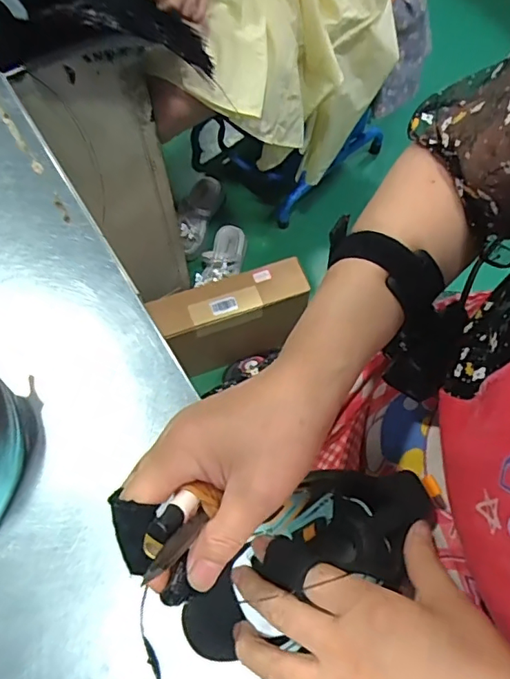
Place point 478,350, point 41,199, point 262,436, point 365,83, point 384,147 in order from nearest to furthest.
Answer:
point 262,436
point 478,350
point 41,199
point 365,83
point 384,147

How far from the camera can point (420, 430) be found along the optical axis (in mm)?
355

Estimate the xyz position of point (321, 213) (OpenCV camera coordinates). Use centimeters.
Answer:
(17.4, -33.1, 134.6)

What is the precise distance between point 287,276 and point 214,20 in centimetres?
43.9

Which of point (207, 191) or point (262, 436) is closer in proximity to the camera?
point (262, 436)

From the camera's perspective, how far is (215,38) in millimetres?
720

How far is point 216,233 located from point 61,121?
65.2cm

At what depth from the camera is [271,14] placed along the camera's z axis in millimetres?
774

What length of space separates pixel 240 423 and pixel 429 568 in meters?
0.141

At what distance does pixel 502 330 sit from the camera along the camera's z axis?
23.6cm

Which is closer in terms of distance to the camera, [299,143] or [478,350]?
[478,350]

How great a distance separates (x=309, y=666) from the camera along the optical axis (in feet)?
0.857

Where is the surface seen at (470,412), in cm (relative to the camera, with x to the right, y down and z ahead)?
(11.0, 3.7, 26.2)

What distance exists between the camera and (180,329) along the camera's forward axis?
3.142 feet

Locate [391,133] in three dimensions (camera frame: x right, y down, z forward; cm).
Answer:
(36.3, -54.6, 136.5)

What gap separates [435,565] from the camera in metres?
0.289

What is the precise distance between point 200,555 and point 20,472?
15.9 cm

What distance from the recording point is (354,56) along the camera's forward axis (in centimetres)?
86.7

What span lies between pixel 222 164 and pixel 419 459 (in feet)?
3.799

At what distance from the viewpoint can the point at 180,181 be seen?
1334mm

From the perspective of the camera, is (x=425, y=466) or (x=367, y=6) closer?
(x=425, y=466)

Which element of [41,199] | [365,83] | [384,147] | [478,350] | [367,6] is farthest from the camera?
[384,147]

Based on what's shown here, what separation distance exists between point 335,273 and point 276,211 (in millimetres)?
1068
